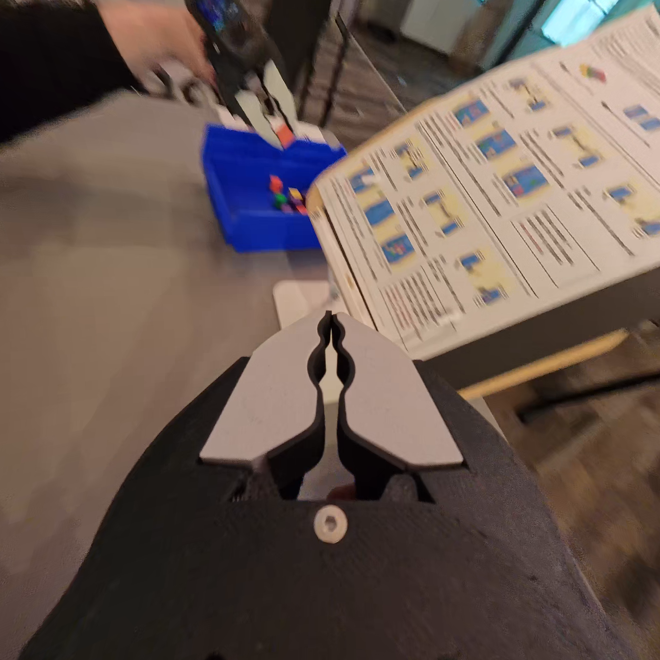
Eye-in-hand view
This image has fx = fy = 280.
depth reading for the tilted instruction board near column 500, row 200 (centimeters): 29
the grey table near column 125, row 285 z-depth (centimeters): 41
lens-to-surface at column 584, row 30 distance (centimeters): 450
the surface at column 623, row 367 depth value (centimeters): 238
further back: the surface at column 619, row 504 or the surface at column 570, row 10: surface at column 570, row 10
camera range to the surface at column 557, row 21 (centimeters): 459
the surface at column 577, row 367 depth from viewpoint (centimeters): 214
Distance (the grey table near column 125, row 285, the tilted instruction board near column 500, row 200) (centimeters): 50
